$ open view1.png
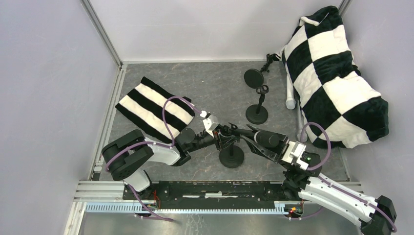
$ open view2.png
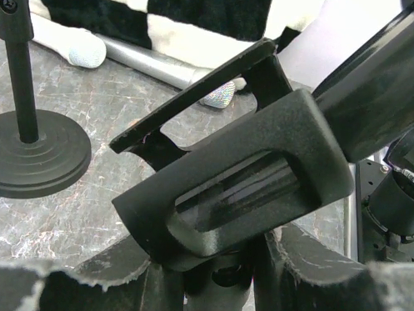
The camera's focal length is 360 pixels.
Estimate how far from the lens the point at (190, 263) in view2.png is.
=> about 0.081 m
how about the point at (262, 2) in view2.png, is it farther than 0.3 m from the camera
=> yep
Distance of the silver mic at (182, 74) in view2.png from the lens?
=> about 0.484 m
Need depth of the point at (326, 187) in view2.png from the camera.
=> about 0.071 m
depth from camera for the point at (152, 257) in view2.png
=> about 0.079 m
